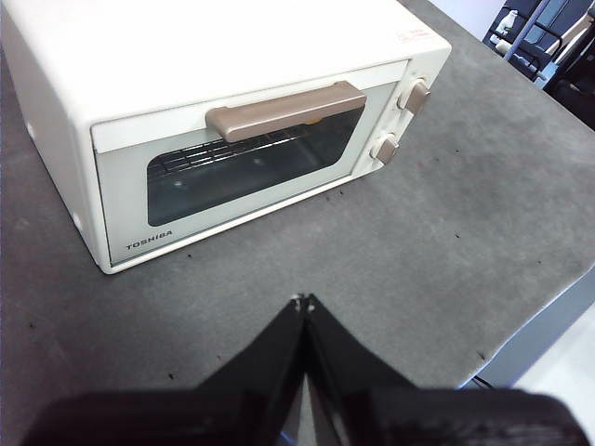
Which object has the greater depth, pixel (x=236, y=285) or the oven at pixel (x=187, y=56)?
pixel (x=236, y=285)

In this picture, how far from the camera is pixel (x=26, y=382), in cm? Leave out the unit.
33.0

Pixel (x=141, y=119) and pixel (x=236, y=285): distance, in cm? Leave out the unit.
21.2

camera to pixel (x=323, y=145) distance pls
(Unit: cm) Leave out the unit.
47.1

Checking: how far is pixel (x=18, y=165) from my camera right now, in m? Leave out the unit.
0.446

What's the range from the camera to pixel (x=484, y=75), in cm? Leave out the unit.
86.4

